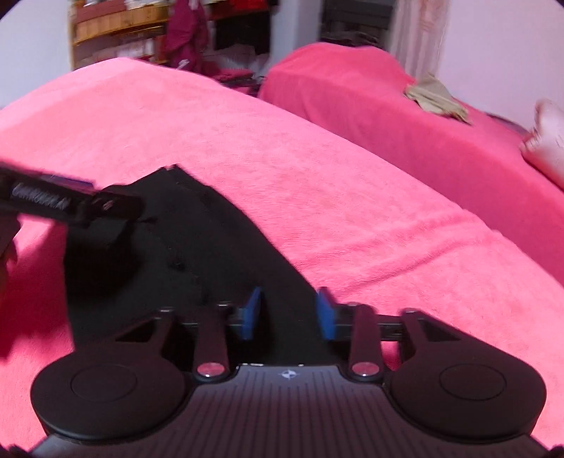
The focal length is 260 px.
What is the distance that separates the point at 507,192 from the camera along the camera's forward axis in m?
0.493

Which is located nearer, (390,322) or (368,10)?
(390,322)

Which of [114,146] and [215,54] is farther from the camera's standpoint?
[215,54]

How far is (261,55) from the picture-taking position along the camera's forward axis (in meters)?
1.727

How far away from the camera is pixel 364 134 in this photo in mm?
738

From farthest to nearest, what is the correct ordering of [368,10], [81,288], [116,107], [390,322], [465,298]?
[368,10], [116,107], [465,298], [81,288], [390,322]

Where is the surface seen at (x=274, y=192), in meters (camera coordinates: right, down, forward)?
(-0.011, -0.032, 0.234)

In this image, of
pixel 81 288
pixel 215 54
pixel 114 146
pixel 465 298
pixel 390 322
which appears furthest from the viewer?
pixel 215 54

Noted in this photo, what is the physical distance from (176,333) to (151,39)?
1.838 meters

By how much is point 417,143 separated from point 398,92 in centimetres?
25.0

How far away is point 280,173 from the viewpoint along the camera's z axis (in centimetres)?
25.3

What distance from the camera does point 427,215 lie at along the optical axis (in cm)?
22.8

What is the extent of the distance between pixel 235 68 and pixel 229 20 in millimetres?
455

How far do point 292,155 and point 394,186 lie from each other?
0.113 meters

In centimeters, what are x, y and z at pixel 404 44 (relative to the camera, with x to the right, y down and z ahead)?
(63.8, -99.6, 106.3)

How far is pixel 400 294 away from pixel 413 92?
840mm

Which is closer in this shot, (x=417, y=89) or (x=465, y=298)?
(x=465, y=298)

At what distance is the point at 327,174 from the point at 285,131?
9.5 centimetres

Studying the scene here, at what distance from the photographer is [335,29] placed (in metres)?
1.487

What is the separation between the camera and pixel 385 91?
72.0cm

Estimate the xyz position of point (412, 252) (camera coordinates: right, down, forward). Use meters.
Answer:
(0.101, 0.019, 0.195)

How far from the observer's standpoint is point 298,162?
268 mm

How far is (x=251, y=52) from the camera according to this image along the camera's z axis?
5.597 feet
